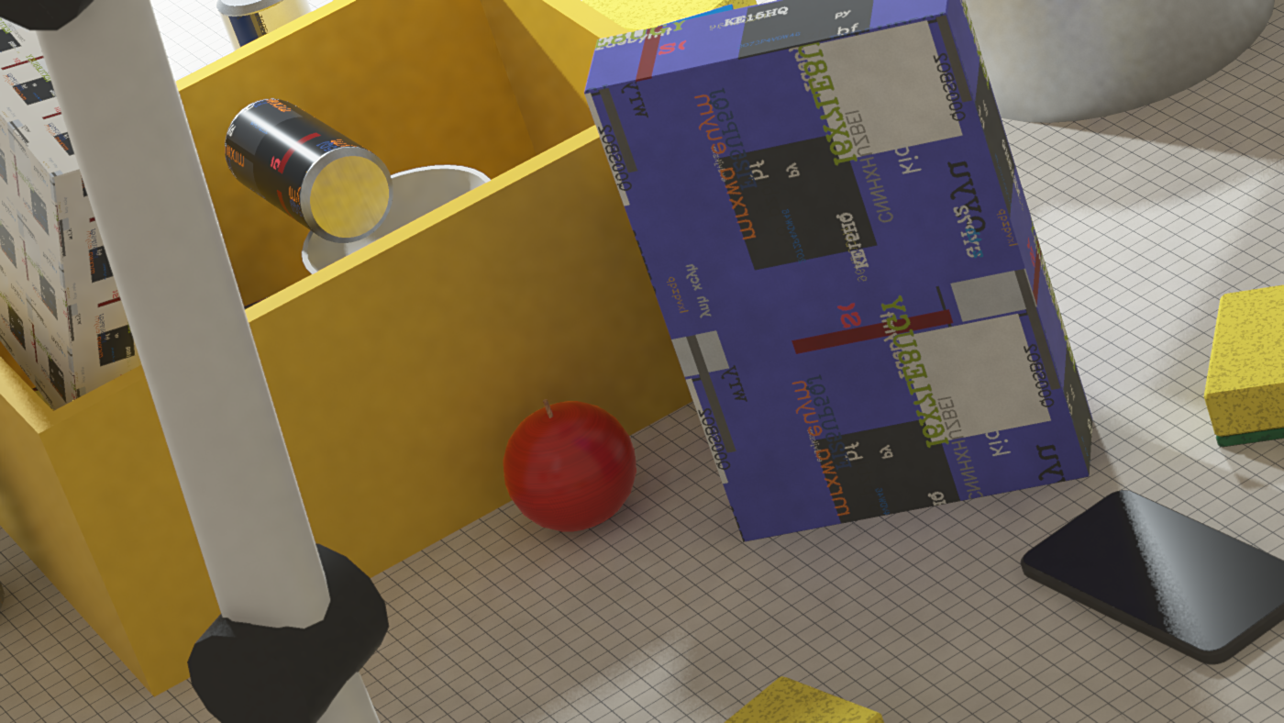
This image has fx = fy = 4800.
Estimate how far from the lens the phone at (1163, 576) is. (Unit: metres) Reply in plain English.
From where the picture was taken, the phone at (1163, 576) is about 2.31 m away.
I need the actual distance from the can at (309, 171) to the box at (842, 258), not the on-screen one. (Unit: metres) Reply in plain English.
The straight-line distance between the can at (309, 171) and the box at (842, 258) is 0.34 m.
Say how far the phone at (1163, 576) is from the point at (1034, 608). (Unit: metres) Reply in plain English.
The actual distance between the phone at (1163, 576) and the point at (1034, 608) is close to 0.07 m.
